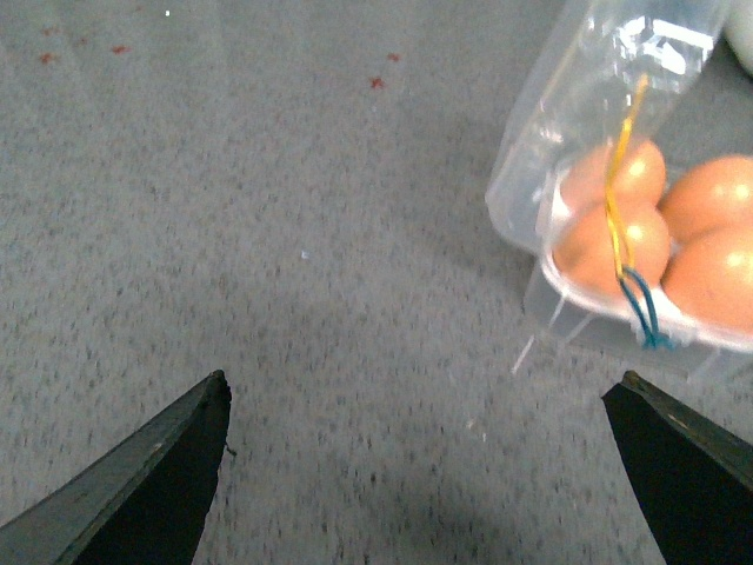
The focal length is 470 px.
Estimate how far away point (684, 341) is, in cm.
17.6
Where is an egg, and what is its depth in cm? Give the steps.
Pixel: (707, 281)
Endpoints: (707, 233), (707, 321)
Size in pixels = 321 - 233 = 88 px
True size: about 3.5 cm
Distance from the camera = focal length * true size / size in pixels = 470 * 3.5 / 88 = 18.7 cm
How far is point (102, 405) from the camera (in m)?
0.182
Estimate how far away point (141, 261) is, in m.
0.229
